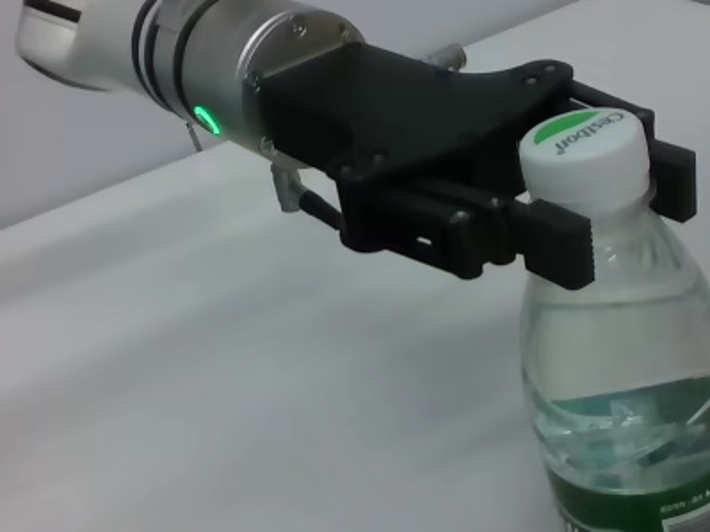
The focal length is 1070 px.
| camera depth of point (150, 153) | 88cm. |
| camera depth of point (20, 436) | 58cm. |
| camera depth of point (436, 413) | 49cm. |
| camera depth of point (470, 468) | 45cm. |
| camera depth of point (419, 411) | 50cm. |
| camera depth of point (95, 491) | 52cm. |
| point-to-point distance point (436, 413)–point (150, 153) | 47cm. |
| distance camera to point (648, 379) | 28cm. |
